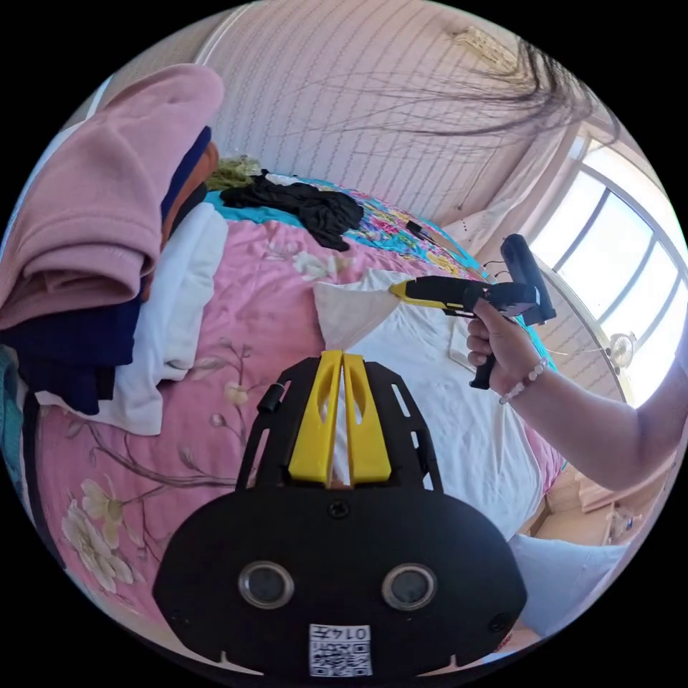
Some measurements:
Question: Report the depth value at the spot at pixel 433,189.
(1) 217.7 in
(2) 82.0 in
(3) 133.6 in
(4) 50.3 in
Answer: 4

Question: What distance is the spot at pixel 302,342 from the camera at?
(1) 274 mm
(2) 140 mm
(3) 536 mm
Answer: 1

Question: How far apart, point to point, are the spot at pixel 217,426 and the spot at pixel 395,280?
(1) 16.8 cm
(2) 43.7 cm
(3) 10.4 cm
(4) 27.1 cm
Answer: 2

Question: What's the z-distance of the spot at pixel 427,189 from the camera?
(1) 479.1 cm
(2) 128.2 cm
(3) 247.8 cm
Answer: 2

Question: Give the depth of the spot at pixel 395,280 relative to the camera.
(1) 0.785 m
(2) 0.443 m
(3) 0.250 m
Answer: 2

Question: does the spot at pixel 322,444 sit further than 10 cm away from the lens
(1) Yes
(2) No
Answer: 2

